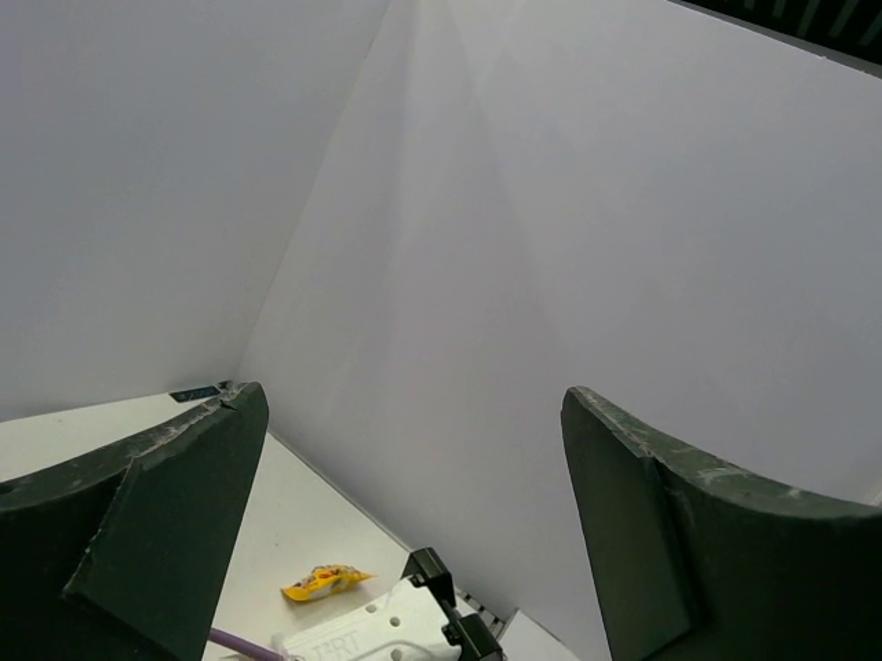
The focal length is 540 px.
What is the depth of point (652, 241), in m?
0.777
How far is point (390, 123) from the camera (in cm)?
95.7
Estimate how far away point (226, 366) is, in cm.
115.1
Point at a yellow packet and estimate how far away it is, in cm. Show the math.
Position in the image: (328, 579)
Endpoints: (283, 593), (358, 570)
Apparent span = sqrt((358 - 283)^2 + (593 - 570)^2) = 78 px
True span: about 10.9 cm
Depth = focal length * true span / apparent span = 540 * 10.9 / 78 = 75.5 cm
